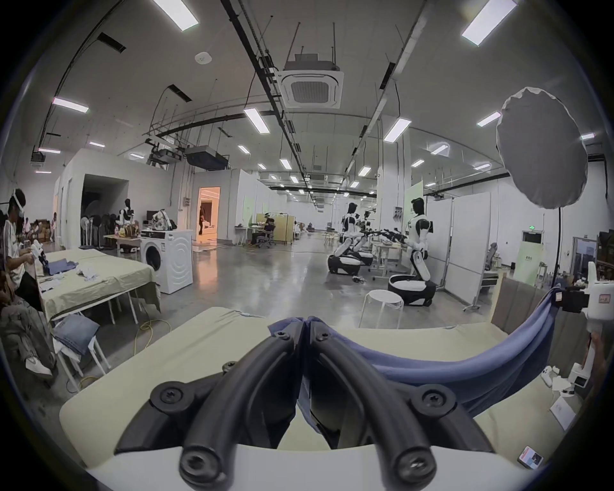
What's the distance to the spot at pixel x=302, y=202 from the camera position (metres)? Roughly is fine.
7.99m
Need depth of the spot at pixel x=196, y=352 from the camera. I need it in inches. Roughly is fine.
23in
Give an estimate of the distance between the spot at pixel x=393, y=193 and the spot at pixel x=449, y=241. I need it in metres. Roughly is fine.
3.31m
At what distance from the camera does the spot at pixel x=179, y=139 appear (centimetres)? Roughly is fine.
519cm
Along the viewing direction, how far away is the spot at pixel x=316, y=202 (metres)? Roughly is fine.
8.00m
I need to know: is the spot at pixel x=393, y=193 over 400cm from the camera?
Yes
